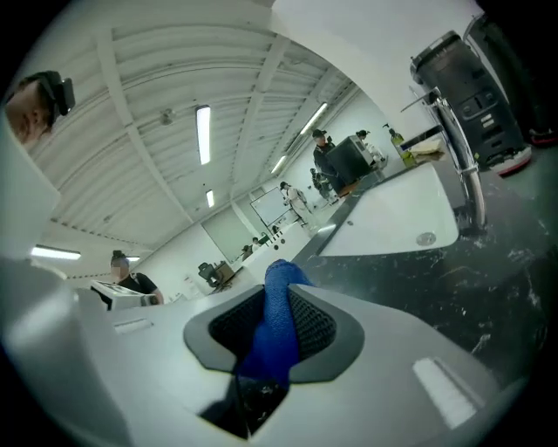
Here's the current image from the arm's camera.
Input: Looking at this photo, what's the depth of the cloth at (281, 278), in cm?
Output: 11.5
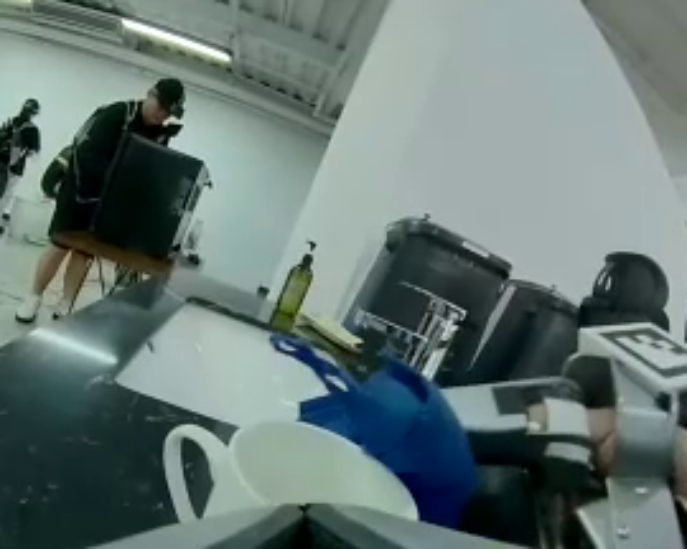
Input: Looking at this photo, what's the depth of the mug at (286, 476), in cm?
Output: 15.2
